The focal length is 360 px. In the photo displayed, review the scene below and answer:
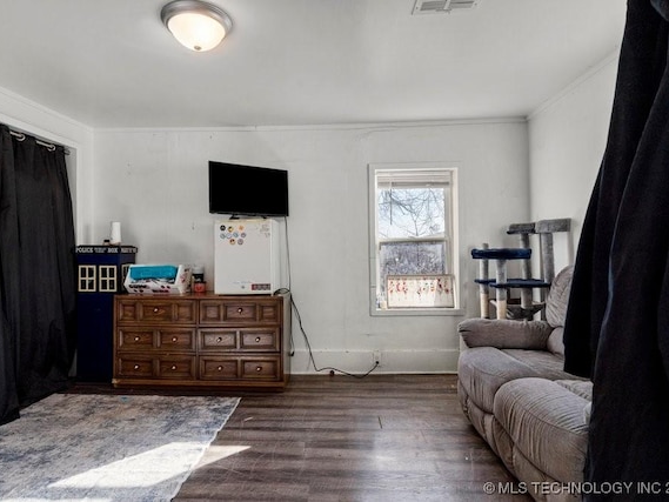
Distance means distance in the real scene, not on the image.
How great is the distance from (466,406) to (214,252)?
2.36 metres

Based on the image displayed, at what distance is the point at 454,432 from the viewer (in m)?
2.37

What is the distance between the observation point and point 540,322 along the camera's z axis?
2.61m

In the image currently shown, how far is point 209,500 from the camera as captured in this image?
170 centimetres

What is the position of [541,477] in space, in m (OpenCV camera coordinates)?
(0.86, 0.94, 1.54)

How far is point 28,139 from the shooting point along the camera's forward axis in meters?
2.92

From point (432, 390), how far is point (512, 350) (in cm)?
86

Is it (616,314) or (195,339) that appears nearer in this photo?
(616,314)

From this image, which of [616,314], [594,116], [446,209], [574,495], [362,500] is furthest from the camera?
[446,209]

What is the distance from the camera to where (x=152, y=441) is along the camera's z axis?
2.20 meters

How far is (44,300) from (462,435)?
11.2ft

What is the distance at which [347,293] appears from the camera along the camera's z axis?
11.7ft

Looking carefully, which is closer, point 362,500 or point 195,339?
point 362,500

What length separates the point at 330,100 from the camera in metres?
2.99

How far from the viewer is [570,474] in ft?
4.45

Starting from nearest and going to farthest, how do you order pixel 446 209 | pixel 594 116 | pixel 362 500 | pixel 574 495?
pixel 574 495 < pixel 362 500 < pixel 594 116 < pixel 446 209

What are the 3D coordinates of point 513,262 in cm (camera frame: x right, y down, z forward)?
(171, 11, 356)

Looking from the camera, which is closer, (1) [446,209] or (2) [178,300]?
(2) [178,300]

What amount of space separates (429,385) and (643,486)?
107 inches

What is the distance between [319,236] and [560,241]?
2062 mm

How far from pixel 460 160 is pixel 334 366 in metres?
2.34

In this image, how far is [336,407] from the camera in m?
2.76

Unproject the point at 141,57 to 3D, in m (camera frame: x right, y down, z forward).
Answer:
(-1.23, -1.23, 2.27)
